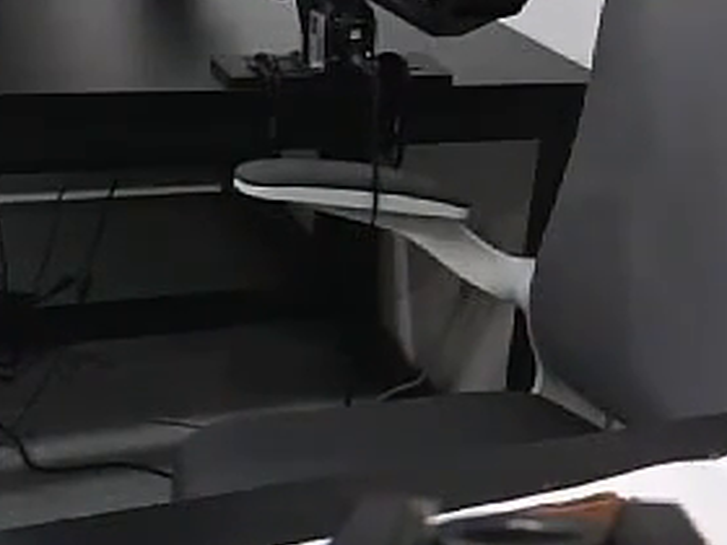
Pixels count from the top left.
### How much more distant than the surface at (x=686, y=338) is the surface at (x=229, y=234) (metres)? Reply in plain English.
1.51 meters behind.

### Depth reading at the surface at (x=616, y=271) (metres)? Reply in plain English.
Its depth is about 1.22 meters.

### Would the surface at (x=128, y=253) be more than 3 meters from the camera in this shot?
No

### Between the surface at (x=575, y=291) and the surface at (x=131, y=297), which is at greater depth? Reply in plain English.
The surface at (x=131, y=297) sits farther back.

### what depth is the surface at (x=401, y=304) at
In metres, please. Reply in plain English.
About 2.15 meters from the camera.

### Estimate, in the real 3D scene, the distance from the surface at (x=575, y=291) to the surface at (x=616, y=271). In metres, please. Reply in plain English.
My estimate is 0.08 meters.

